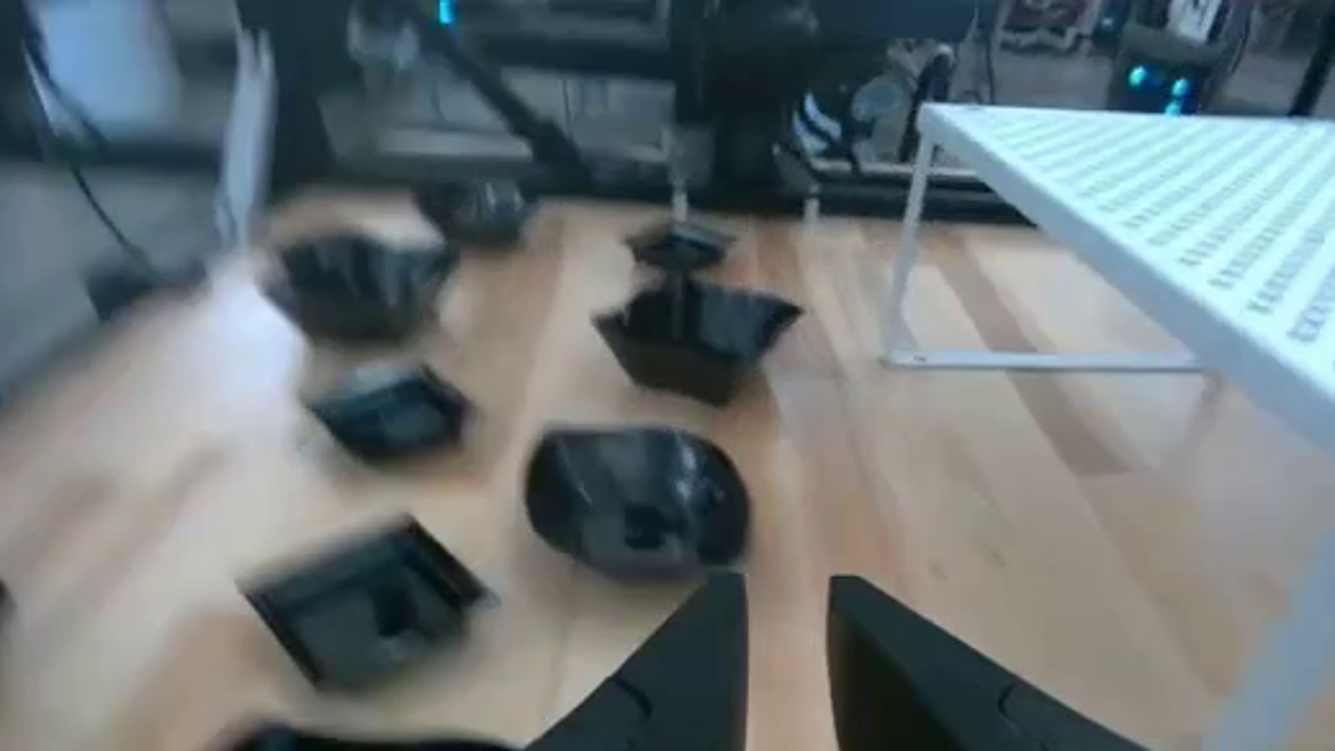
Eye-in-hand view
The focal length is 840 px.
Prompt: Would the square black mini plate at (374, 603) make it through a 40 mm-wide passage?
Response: No.

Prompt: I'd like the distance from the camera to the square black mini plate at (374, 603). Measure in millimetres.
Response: About 287 mm from the camera.

